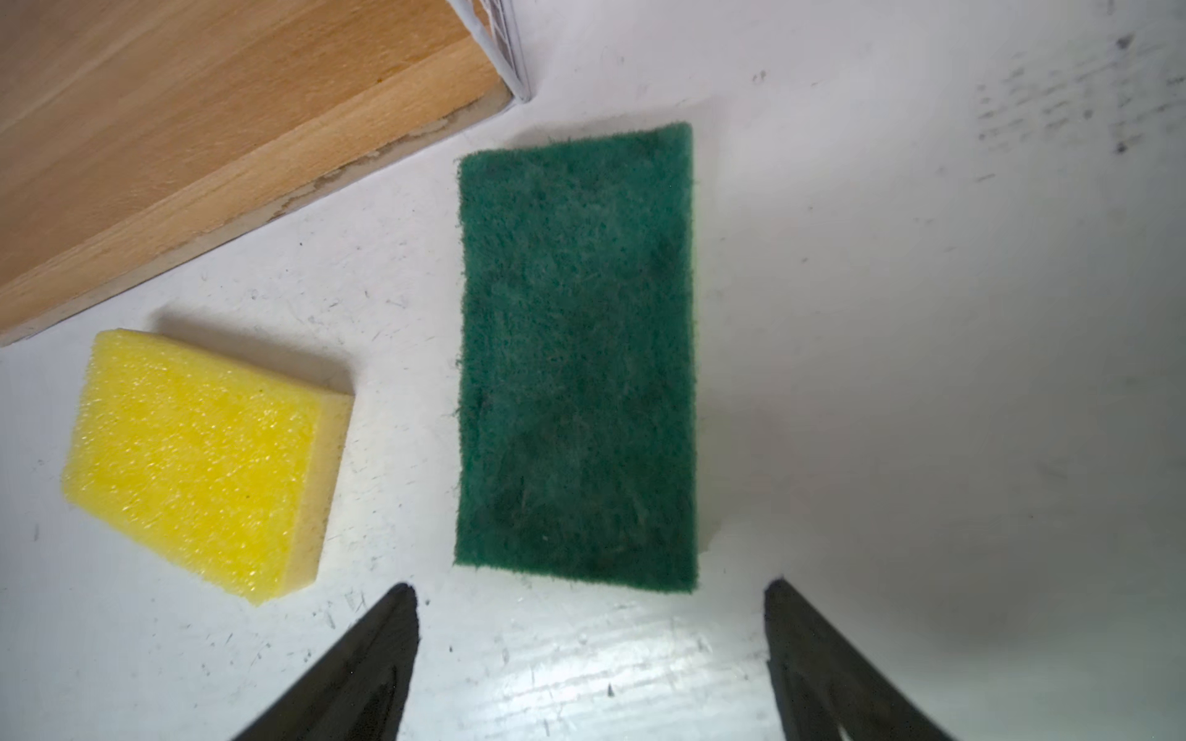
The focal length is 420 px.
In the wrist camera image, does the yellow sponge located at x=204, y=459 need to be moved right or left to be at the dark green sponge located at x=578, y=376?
right
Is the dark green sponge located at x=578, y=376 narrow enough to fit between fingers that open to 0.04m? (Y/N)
N
